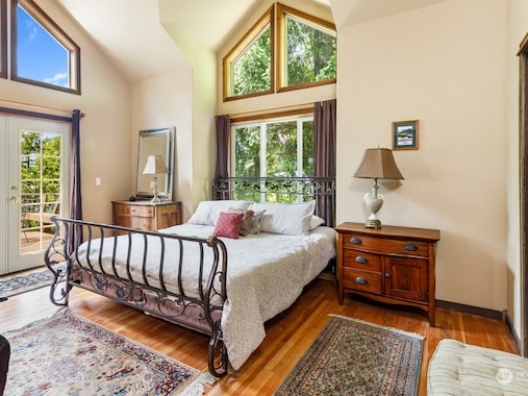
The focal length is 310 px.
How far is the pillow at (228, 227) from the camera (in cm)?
331.4
